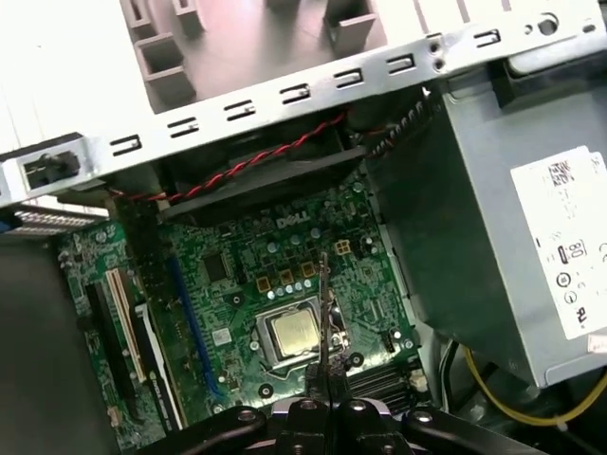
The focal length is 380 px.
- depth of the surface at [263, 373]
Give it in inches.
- Around 11.5 inches.
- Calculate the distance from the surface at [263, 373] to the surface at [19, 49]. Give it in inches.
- Around 13.0 inches.
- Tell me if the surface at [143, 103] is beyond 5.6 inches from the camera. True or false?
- True.
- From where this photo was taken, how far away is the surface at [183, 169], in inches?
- Around 6.2 inches.
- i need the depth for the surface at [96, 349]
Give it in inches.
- Around 11.3 inches.
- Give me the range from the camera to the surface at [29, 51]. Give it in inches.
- Around 12.0 inches.
